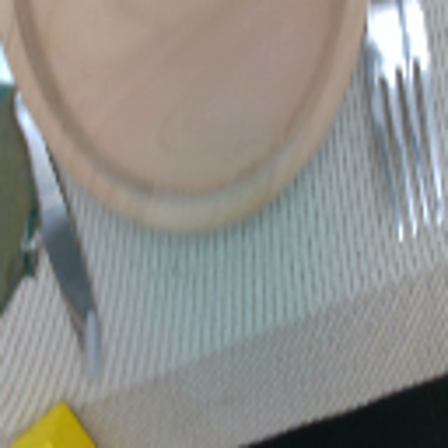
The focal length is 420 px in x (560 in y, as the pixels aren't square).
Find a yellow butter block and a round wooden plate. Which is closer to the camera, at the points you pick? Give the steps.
Yellow butter block: pixel (61, 428), depth ≈ 19.9 cm
Round wooden plate: pixel (173, 113), depth ≈ 16.6 cm
Comparison: 16.6 < 19.9
Closer: round wooden plate
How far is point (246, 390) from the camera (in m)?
0.20
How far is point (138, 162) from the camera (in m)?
0.17
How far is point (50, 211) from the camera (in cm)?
18.1
